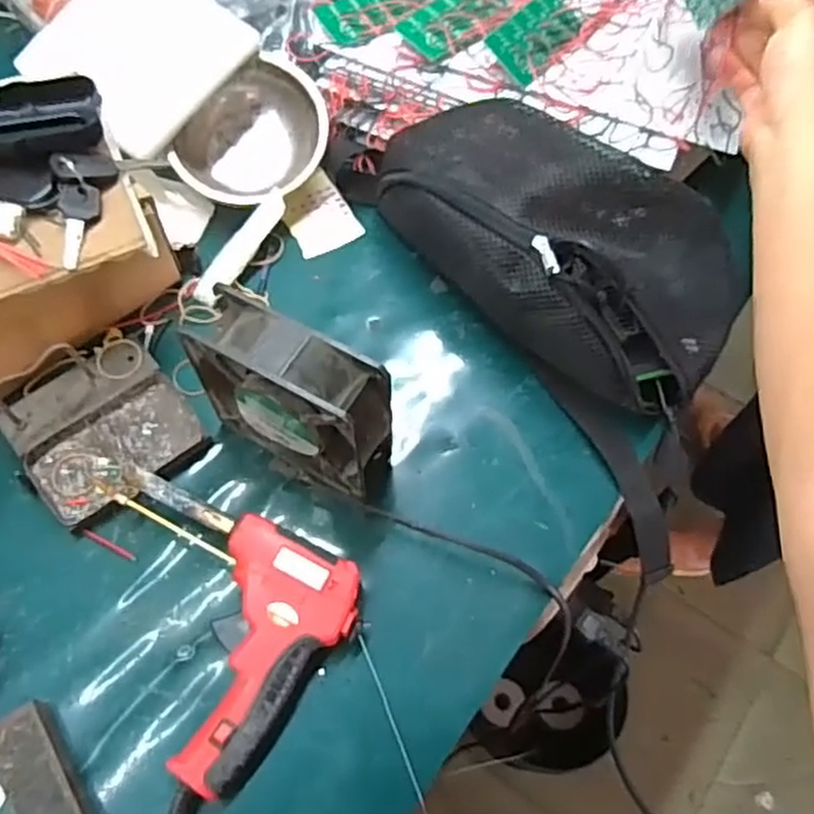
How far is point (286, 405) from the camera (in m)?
0.411
